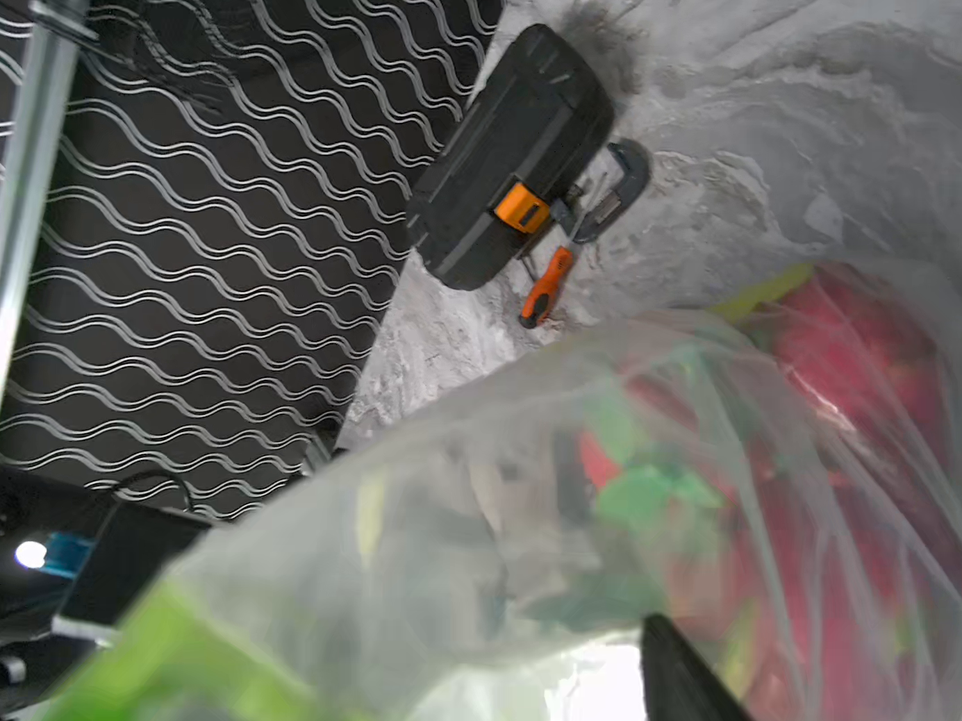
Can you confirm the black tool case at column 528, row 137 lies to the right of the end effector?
yes
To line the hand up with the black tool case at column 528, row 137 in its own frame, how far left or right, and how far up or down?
Move the gripper 2.3 cm to the right and 8.5 cm up.
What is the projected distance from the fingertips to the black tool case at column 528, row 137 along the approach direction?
Around 43.9 cm to go.
